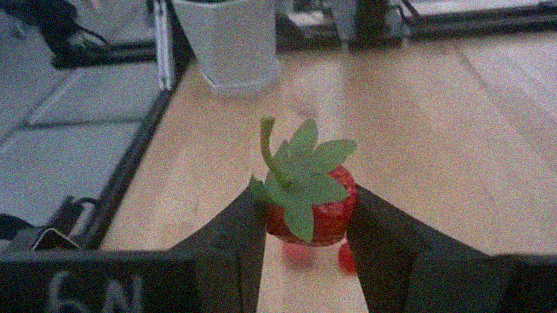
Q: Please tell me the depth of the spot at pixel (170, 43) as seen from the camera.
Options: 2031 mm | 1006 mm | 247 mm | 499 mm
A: 499 mm
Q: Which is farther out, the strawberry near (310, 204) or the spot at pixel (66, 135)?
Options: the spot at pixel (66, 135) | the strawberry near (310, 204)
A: the spot at pixel (66, 135)
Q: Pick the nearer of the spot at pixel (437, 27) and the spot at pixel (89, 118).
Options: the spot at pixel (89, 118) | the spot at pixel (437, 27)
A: the spot at pixel (437, 27)
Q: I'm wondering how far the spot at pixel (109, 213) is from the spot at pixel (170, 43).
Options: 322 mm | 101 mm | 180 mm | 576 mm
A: 322 mm
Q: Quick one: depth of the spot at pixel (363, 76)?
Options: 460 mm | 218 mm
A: 460 mm
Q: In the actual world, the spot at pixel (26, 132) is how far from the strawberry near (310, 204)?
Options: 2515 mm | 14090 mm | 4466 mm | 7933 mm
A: 2515 mm
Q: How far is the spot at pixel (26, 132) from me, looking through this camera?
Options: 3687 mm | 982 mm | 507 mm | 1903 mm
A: 1903 mm
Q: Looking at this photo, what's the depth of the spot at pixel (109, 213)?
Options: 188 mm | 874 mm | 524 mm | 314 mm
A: 314 mm
